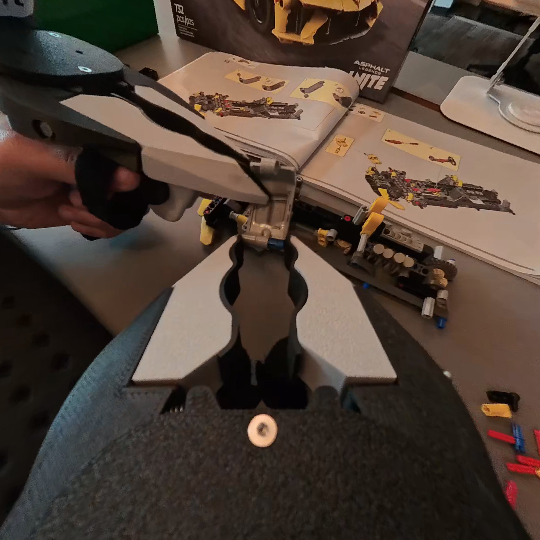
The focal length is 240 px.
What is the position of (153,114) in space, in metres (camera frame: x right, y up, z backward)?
(-0.066, 0.089, -0.136)

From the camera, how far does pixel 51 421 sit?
139 millimetres

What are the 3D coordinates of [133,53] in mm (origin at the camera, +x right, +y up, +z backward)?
(-225, 360, -390)

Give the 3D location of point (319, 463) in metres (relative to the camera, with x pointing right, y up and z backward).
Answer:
(0.009, -0.036, -0.046)

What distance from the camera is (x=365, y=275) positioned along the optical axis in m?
0.210

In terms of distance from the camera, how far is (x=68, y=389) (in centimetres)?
14.7

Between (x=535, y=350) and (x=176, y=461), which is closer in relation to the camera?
(x=176, y=461)

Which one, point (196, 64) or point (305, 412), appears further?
point (196, 64)

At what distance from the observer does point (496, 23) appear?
7.742 feet

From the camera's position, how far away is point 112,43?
1.232ft

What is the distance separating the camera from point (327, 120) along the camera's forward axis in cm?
29.7

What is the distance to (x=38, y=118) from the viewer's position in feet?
0.318

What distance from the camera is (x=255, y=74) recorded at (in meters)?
0.373

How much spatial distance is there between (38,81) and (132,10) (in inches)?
17.02

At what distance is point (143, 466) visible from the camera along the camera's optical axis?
1.79 inches

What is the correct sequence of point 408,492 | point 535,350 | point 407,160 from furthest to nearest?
point 407,160 > point 535,350 > point 408,492

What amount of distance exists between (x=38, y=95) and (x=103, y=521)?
15.0 cm

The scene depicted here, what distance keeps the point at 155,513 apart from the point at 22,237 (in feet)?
0.914

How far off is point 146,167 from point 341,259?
167mm

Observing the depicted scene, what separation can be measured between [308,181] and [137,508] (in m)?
0.275

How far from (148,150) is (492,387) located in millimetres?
272

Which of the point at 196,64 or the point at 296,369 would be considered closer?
the point at 296,369

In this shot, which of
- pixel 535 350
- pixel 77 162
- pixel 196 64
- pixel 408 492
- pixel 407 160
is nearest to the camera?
pixel 408 492
